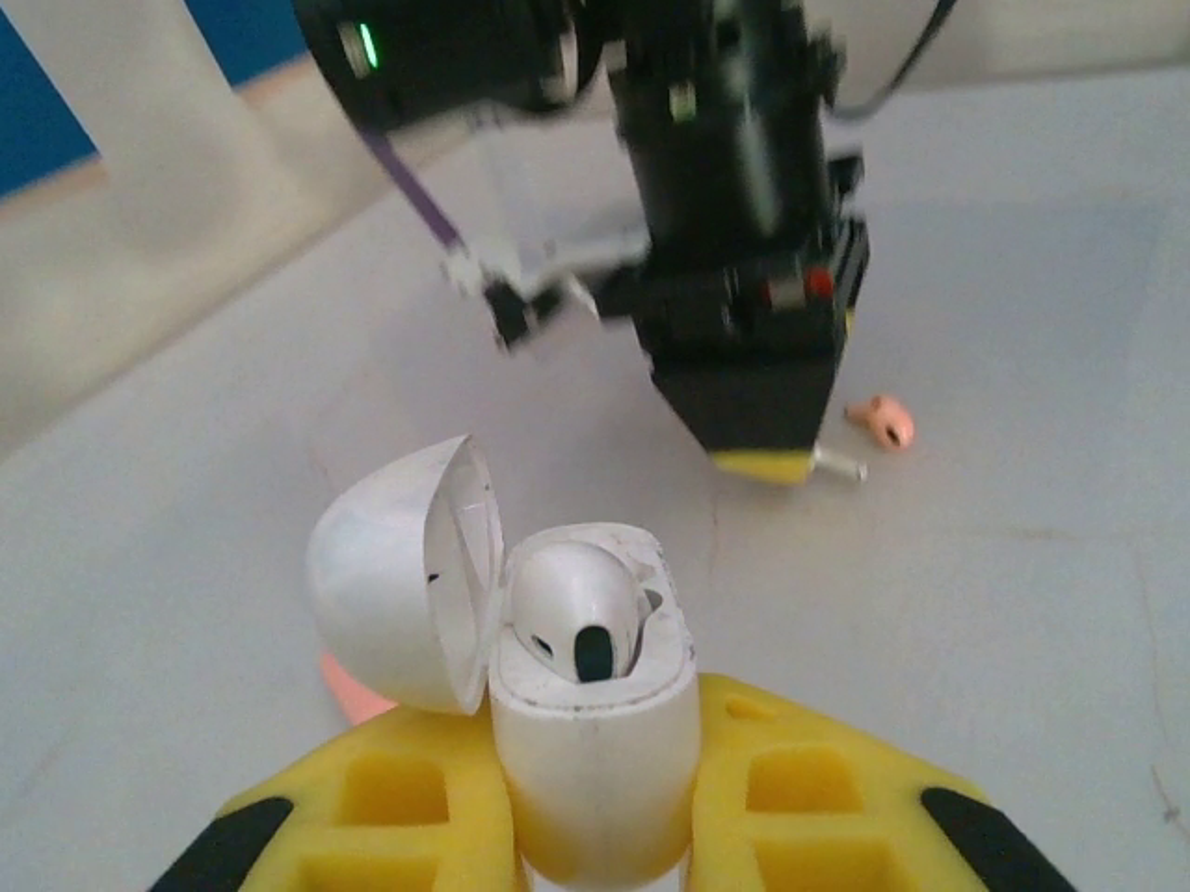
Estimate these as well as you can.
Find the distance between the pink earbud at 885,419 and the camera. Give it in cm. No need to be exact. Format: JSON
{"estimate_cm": 28}

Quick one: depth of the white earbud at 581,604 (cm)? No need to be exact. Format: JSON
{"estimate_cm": 7}

